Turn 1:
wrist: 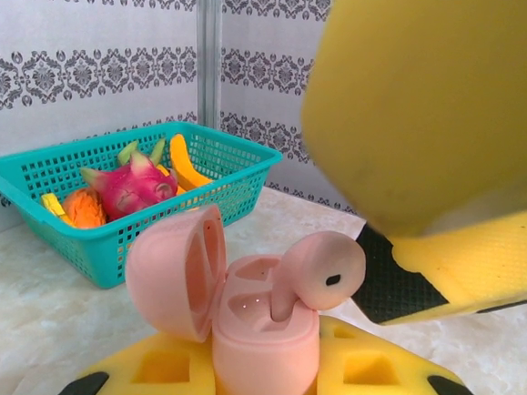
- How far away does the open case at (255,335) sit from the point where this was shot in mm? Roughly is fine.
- 60 millimeters
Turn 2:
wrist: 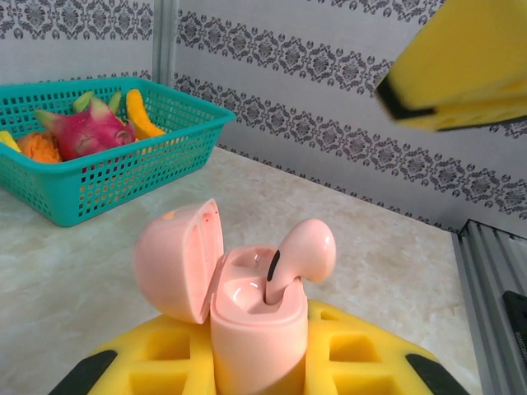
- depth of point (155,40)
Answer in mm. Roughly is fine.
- 713 millimeters
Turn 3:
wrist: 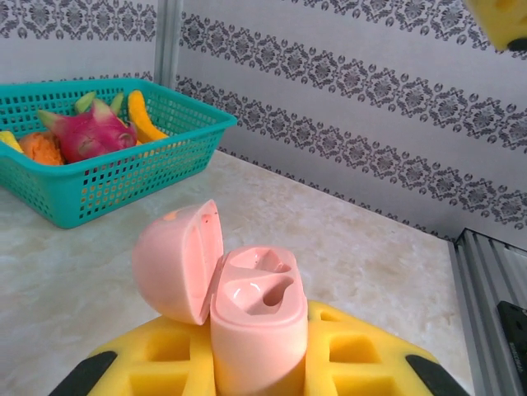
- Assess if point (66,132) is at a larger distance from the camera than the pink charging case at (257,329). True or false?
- true
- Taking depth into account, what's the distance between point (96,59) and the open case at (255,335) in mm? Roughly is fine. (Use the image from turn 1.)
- 617 millimeters
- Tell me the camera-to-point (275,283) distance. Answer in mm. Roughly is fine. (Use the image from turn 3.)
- 79 millimeters
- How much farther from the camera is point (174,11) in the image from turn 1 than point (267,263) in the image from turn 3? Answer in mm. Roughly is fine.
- 567 millimeters
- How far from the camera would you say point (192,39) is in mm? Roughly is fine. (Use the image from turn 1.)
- 726 millimeters
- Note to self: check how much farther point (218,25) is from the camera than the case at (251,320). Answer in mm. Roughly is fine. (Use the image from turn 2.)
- 615 millimeters
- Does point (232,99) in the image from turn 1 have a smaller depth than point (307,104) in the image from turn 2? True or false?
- false
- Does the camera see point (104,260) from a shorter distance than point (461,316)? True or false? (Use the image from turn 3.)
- true
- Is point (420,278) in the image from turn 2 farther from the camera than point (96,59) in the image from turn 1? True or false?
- false
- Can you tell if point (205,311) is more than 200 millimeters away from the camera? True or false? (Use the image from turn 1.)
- false
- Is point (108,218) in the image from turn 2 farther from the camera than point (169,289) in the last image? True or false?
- true
